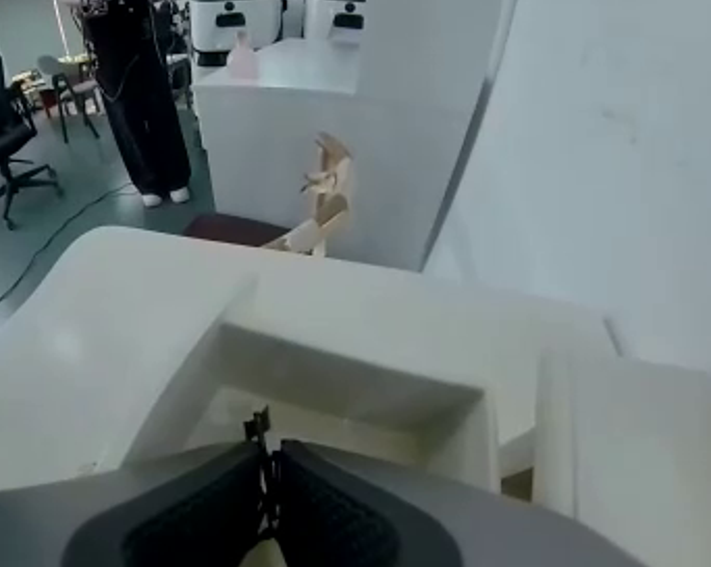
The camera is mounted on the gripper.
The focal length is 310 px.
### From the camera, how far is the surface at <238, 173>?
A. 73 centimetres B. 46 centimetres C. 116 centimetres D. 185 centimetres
A.

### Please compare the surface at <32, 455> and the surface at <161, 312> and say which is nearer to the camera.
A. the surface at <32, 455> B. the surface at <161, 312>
A.

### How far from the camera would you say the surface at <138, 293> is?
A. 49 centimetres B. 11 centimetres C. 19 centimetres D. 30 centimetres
C.

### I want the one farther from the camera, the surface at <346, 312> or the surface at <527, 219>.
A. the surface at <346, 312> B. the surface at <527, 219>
B.

